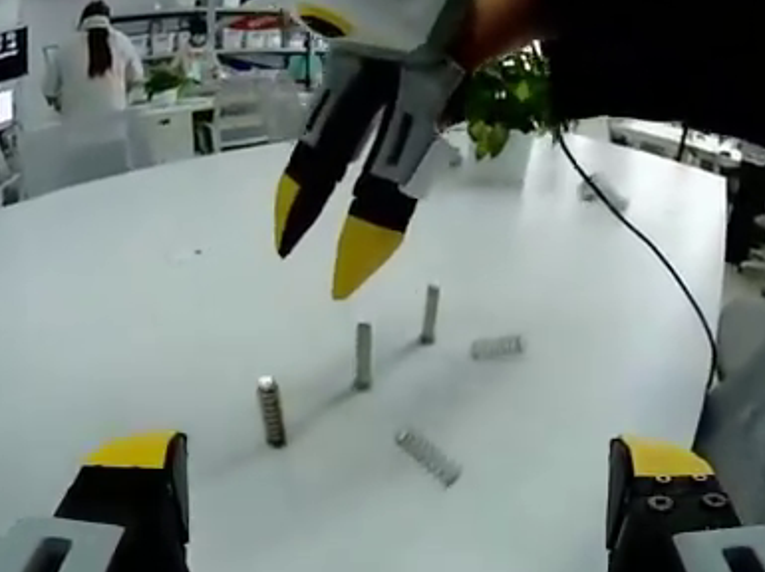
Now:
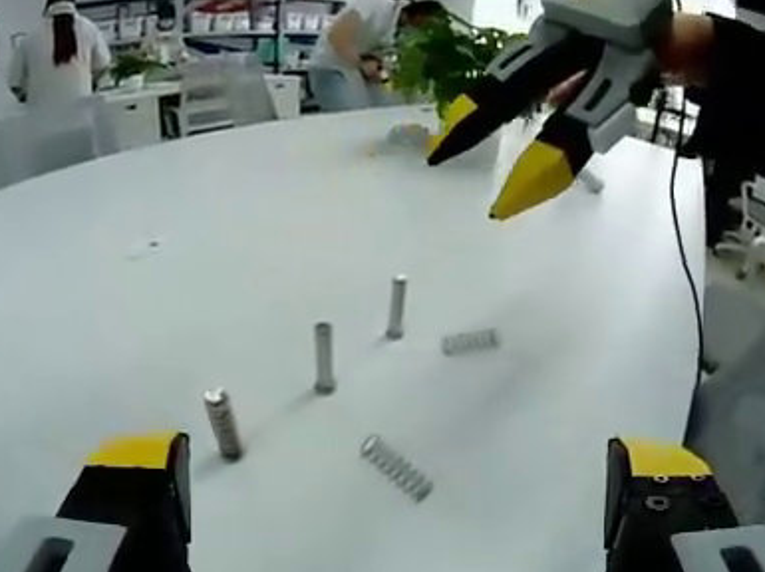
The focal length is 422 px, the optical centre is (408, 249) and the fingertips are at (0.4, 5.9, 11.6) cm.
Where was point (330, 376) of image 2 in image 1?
[368, 373]
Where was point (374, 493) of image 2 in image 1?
[406, 481]
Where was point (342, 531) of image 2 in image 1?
[376, 512]
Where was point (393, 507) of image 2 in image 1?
[423, 494]
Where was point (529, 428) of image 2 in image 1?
[550, 425]
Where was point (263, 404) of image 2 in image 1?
[305, 397]
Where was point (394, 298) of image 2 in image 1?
[428, 305]
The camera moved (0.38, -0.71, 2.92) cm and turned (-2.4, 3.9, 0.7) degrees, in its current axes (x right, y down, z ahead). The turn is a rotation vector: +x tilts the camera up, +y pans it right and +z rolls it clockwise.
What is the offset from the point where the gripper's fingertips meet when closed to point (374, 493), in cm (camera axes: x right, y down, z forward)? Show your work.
In image 1: (406, 481)
Lens distortion: too large to triangulate
Estimated depth ≈ 22.2 cm
Right of the camera ≈ -2.0 cm
Down from the camera ≈ 14.6 cm
From the fingertips = (right, down, depth) - fingertips = (-2.0, 14.6, 22.2) - (0.4, 5.9, 11.6) = (-2.4, 8.7, 10.6) cm
Between the fingers? no
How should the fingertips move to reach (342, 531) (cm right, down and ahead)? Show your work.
In image 1: (376, 512)
Lens distortion: too large to triangulate
Estimated depth ≈ 19.6 cm
Right of the camera ≈ -3.7 cm
Down from the camera ≈ 15.8 cm
From the fingertips = (right, down, depth) - fingertips = (-3.7, 15.8, 19.6) - (0.4, 5.9, 11.6) = (-4.1, 9.9, 8.0) cm
Between the fingers? no
